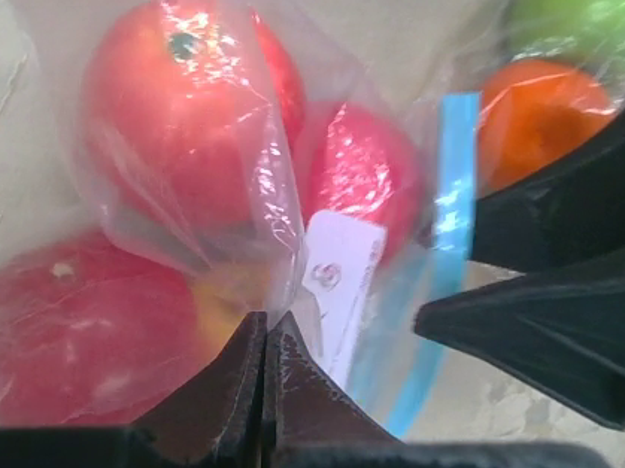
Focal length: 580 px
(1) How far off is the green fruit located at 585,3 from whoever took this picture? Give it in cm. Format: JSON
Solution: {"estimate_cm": 30.0}
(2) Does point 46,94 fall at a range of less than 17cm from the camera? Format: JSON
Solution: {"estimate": false}
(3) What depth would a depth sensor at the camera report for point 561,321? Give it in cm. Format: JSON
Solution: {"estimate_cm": 19.8}
